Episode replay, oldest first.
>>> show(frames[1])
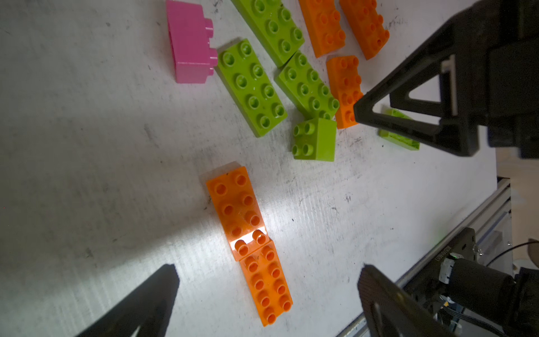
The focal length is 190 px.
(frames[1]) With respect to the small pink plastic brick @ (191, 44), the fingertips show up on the right side of the frame.
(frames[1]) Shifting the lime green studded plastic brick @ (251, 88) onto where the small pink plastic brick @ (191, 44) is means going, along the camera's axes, 3 cm to the left, 1 cm up and 4 cm back.
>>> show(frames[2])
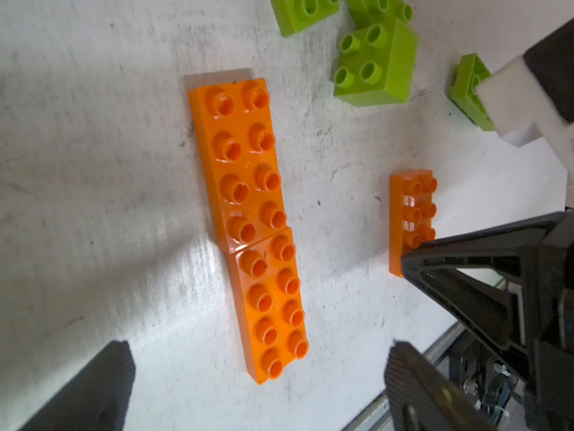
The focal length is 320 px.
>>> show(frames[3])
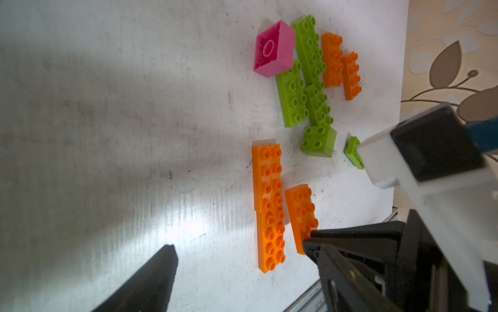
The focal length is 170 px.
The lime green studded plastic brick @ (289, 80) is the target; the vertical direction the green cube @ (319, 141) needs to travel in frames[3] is up.
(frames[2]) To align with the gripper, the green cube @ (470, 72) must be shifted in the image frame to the left.
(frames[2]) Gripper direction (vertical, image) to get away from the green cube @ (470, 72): down.
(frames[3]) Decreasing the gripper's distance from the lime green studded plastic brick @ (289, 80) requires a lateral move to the right.
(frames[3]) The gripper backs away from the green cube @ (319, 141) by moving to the left.
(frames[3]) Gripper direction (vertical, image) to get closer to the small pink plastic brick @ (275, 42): up.
